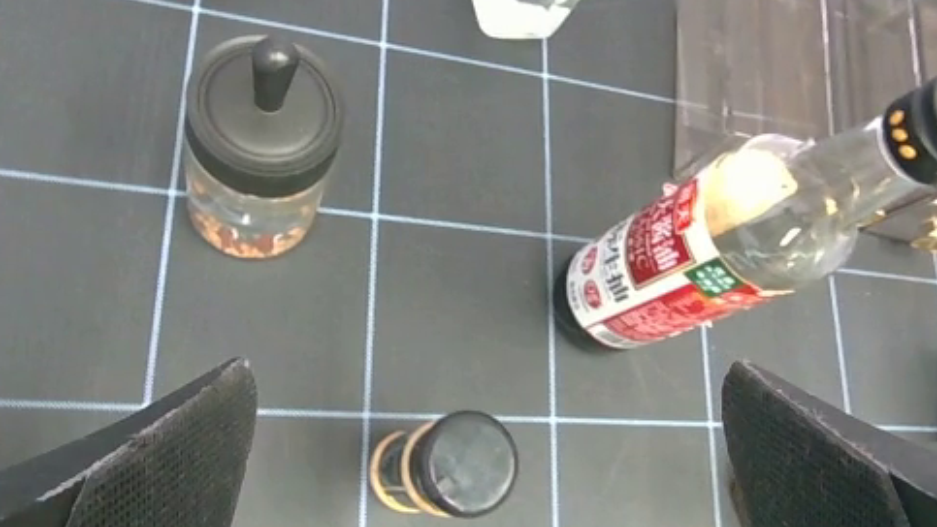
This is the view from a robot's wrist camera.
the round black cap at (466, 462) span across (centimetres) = 4
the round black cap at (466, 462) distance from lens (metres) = 0.29
